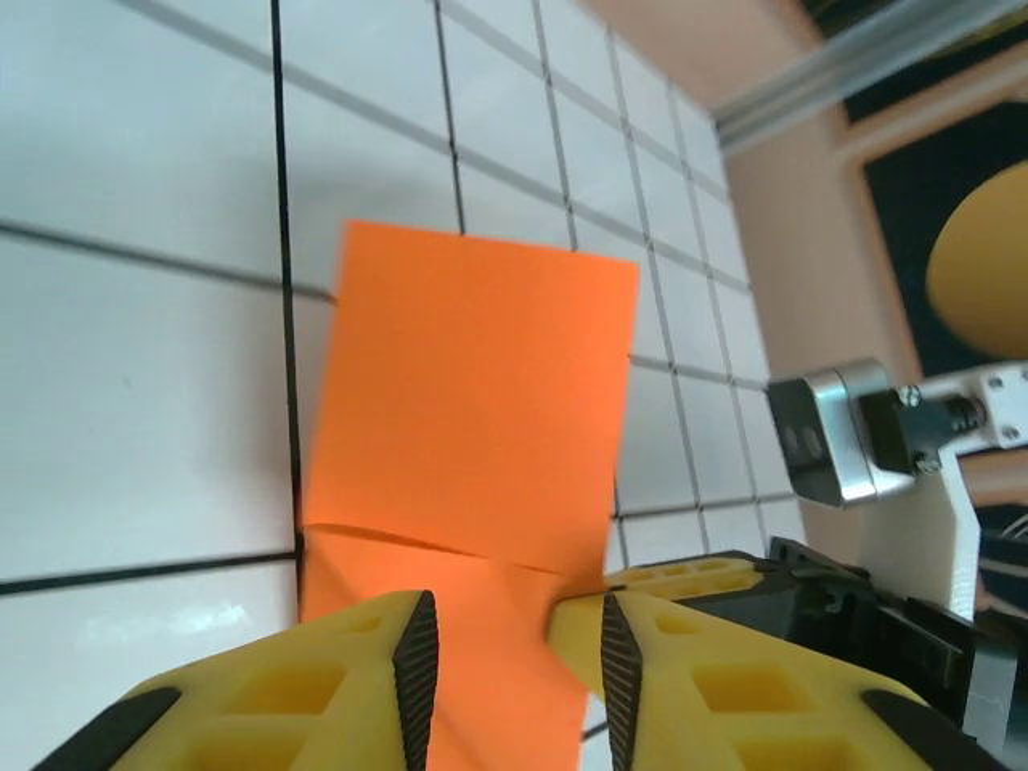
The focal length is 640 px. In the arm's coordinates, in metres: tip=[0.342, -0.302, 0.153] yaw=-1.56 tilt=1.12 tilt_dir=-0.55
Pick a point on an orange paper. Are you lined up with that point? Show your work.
Orange paper: at (466, 453)
Going straight down, the gripper lands at: (153, 639)
Offset right in the image ≈ 0.051 m
Offset up in the image ≈ 0.052 m
Image right, in the arm's axes = (cos(yaw), sin(yaw)) = (cos(-1.56), sin(-1.56)) = (0.011, -1.000)
Image up, in the arm's axes = (-sin(yaw), cos(yaw)) = (1.000, 0.011)
Move = offset right * image right + offset up * image up = 0.051 * (0.011, -1.000) + 0.052 * (1.000, 0.011) = (0.053, -0.050) m
New position = tip + move = (0.342, -0.302) + (0.053, -0.050) = (0.395, -0.352) m
Distance to move = sqrt(0.053^2 + (-0.050)^2) = 0.073 m
Lined up (within 0.02 m)? 0.073 >= 0.02, so no
